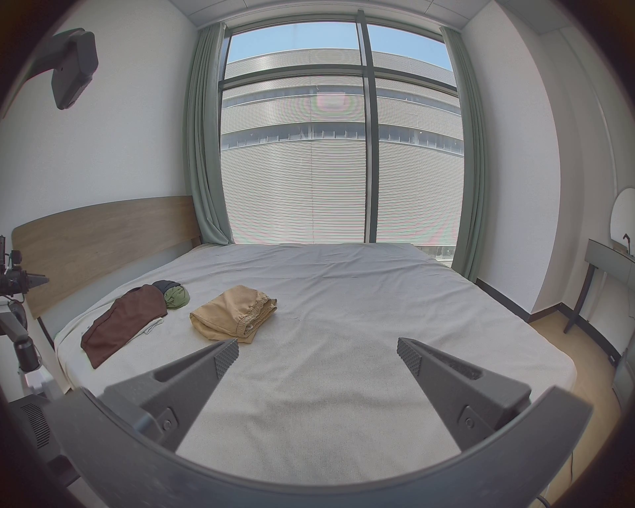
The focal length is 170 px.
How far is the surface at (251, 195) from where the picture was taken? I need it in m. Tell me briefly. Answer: Roughly 1.447 metres from the viewpoint.
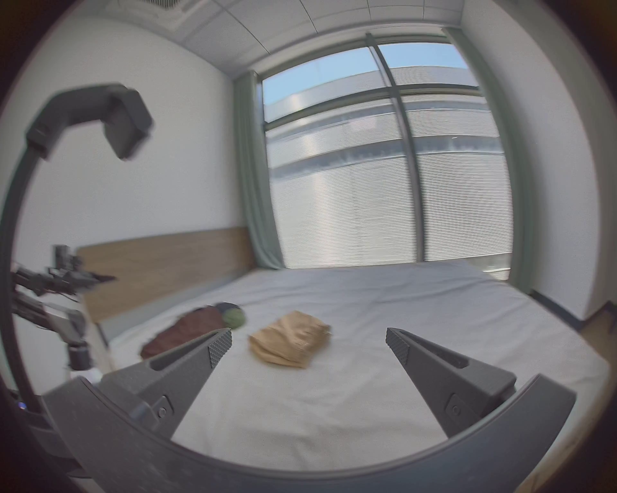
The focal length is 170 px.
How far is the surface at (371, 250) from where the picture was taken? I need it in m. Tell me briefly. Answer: Roughly 1.489 metres from the viewpoint.
